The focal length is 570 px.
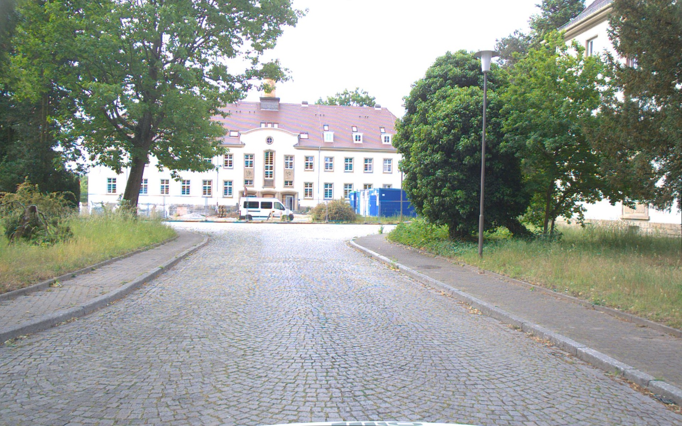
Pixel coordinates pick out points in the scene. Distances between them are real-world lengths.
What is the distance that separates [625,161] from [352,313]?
10178mm

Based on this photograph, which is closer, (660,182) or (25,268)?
(25,268)

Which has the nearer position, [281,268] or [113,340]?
[113,340]

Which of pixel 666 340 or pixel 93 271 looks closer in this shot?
pixel 666 340

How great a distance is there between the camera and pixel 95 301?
926cm

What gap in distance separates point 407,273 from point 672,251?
787 cm

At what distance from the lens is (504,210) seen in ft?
63.5

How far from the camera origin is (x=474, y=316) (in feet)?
29.3

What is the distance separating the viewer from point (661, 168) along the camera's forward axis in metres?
13.8

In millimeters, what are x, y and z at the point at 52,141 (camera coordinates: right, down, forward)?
(-15681, -3453, 30527)

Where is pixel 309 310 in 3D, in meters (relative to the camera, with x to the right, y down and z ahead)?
(-0.56, 1.45, 8.66)

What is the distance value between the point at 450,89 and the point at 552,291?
414 inches

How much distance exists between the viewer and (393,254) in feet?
63.5

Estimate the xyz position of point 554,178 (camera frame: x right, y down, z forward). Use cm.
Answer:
(765, -110, 2111)

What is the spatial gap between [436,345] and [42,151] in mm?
28682

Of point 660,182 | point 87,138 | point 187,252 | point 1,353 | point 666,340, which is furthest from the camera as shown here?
point 87,138

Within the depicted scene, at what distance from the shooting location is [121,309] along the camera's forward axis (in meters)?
9.00

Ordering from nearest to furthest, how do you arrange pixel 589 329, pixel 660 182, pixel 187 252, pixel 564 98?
1. pixel 589 329
2. pixel 660 182
3. pixel 564 98
4. pixel 187 252

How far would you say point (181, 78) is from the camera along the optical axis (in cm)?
2430

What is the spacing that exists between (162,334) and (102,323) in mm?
1343

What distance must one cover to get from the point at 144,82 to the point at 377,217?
104 feet

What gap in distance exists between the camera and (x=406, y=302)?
379 inches

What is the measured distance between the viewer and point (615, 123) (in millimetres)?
13086
